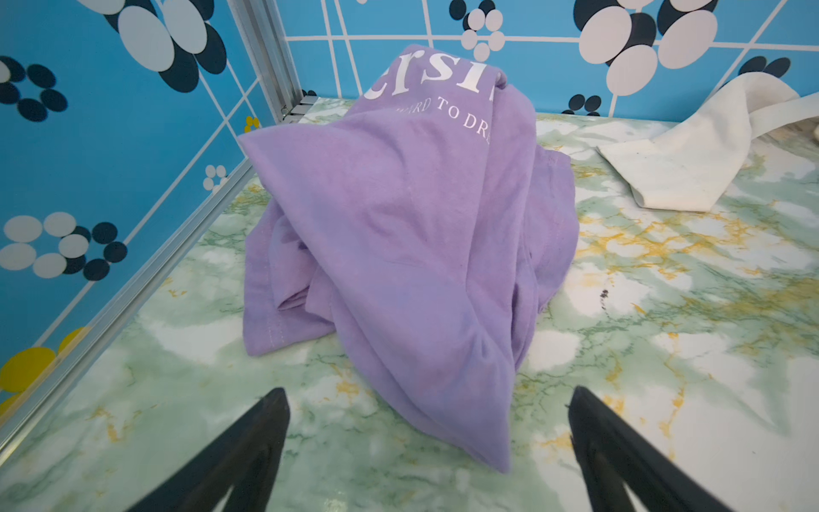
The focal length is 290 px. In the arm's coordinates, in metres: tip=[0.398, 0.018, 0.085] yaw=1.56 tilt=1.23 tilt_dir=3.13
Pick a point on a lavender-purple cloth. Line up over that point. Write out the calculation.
Lavender-purple cloth: pixel (413, 237)
Where the gripper would land: (424, 452)
Offset right in the image: about -0.006 m
Offset up in the image: about 0.098 m
Image right, in the arm's axes = (cos(yaw), sin(yaw)) = (cos(1.56), sin(1.56)) = (0.011, 1.000)
Image up, in the arm's axes = (-sin(yaw), cos(yaw)) = (-1.000, 0.011)
Move = offset right * image right + offset up * image up = -0.006 * (0.011, 1.000) + 0.098 * (-1.000, 0.011) = (-0.098, -0.005) m
Goal = tip + move = (0.398, 0.018) + (-0.098, -0.005) = (0.300, 0.013) m
Distance to move = sqrt((-0.098)^2 + (-0.005)^2) = 0.098 m
Lined up before moving (within 0.02 m)? 0.098 >= 0.02, so no
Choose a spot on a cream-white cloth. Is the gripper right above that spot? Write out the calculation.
Cream-white cloth: pixel (681, 167)
Where the gripper would land: (424, 452)
Offset right in the image: about 0.249 m
Offset up in the image: about 0.207 m
Image right, in the arm's axes = (cos(yaw), sin(yaw)) = (cos(1.56), sin(1.56)) = (0.011, 1.000)
Image up, in the arm's axes = (-sin(yaw), cos(yaw)) = (-1.000, 0.011)
Move = offset right * image right + offset up * image up = 0.249 * (0.011, 1.000) + 0.207 * (-1.000, 0.011) = (-0.204, 0.251) m
Goal = tip + move = (0.398, 0.018) + (-0.204, 0.251) = (0.194, 0.269) m
Distance to move = sqrt((-0.204)^2 + 0.251^2) = 0.323 m
Lined up (within 0.02 m)? 0.323 >= 0.02, so no
